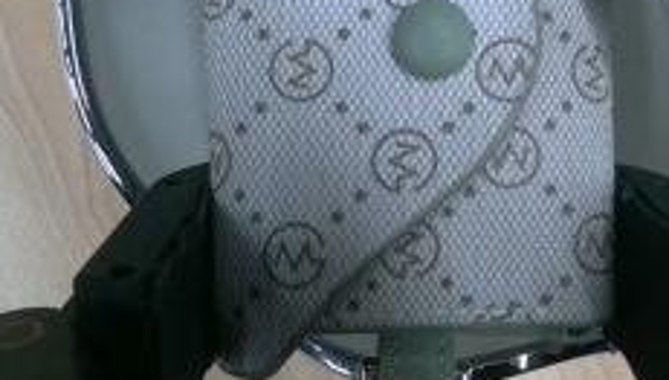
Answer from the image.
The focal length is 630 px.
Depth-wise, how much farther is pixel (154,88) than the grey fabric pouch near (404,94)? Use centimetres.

That's about 4.6 cm.

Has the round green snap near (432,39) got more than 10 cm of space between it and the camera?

no

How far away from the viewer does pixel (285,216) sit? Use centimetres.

Looks like 7.9 cm.

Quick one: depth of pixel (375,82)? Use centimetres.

Around 7.6 cm.

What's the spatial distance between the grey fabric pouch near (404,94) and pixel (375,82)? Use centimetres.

Somewhere around 0.4 cm.

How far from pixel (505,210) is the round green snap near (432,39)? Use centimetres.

Estimated: 2.3 cm.

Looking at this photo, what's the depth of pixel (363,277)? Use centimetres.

Its depth is about 8.0 cm.

